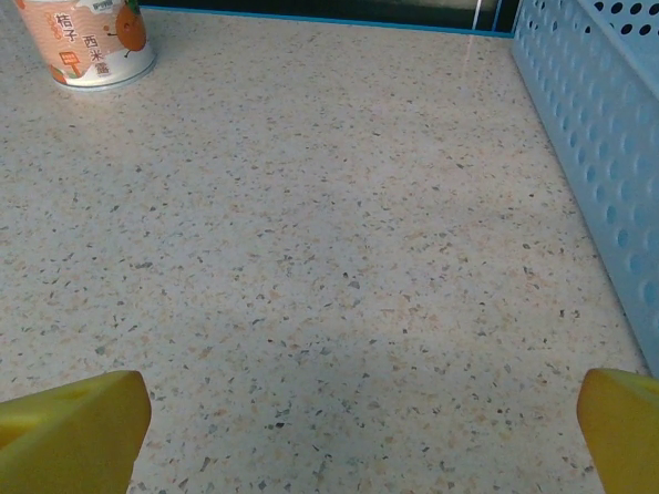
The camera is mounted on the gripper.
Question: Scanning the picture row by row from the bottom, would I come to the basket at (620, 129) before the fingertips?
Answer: No.

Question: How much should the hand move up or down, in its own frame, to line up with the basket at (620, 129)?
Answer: For the arm to point straight at the basket at (620, 129), its up/down shift in the gripper's frame is 1.2 in up.

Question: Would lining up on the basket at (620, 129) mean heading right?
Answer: yes

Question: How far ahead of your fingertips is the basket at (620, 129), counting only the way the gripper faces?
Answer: The basket at (620, 129) lies ahead of the gripper tips, along the gripper axis, by 4.8 in.

